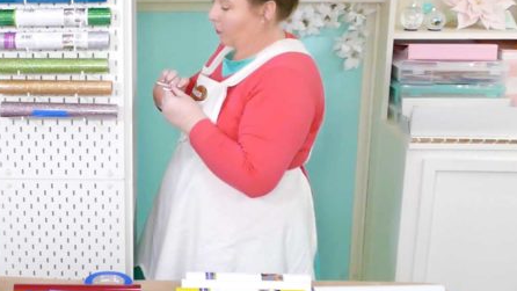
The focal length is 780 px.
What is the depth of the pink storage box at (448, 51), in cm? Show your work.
Opposite edges: (399, 51), (498, 51)
Real span ≈ 34.6 cm
Apparent span = 498 − 399 = 99 px
Distance = focal length × real span / apparent span = 780 × 34.6 / 99 = 272.6 cm
